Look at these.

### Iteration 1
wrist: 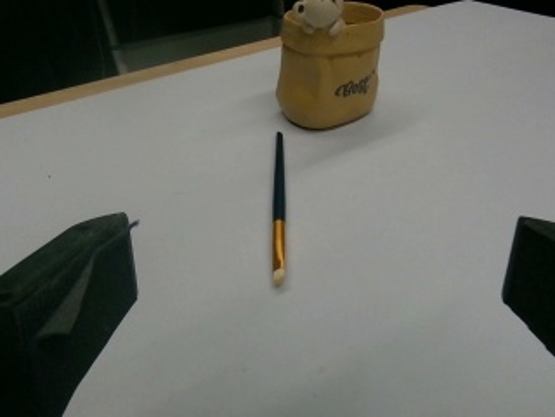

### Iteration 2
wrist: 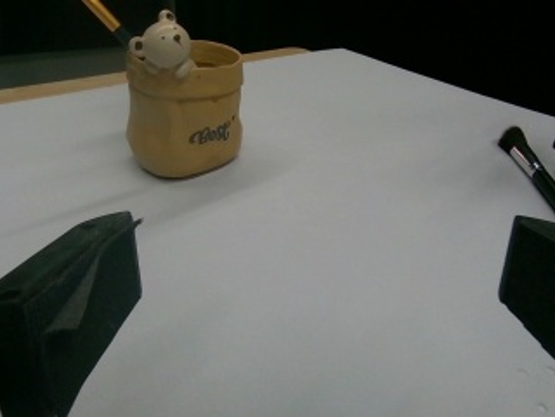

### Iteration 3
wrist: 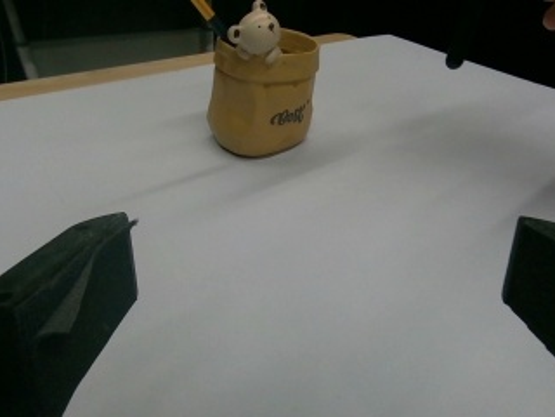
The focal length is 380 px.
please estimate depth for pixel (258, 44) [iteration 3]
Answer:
235 millimeters or so.
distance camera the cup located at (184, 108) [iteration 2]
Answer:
The depth is 240 millimeters.
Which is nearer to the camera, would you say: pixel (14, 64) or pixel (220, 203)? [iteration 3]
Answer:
Pixel (220, 203).
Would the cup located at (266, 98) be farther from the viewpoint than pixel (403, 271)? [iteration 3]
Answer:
yes
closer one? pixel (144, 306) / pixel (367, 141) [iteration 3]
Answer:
That would be pixel (144, 306).
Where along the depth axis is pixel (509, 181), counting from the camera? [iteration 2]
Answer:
It's 317 millimeters away.
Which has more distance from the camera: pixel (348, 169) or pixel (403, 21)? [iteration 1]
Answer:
It's pixel (403, 21).
